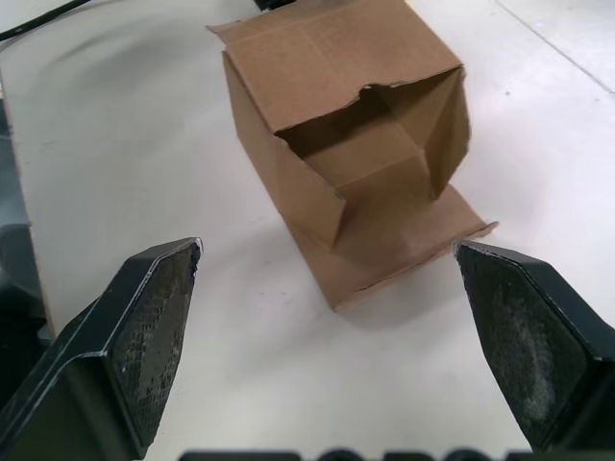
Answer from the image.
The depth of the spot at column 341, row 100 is 17 cm.
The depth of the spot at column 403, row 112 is 22 cm.
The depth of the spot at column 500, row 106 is 23 cm.
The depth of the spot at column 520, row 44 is 26 cm.
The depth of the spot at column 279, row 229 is 20 cm.
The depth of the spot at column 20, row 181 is 22 cm.
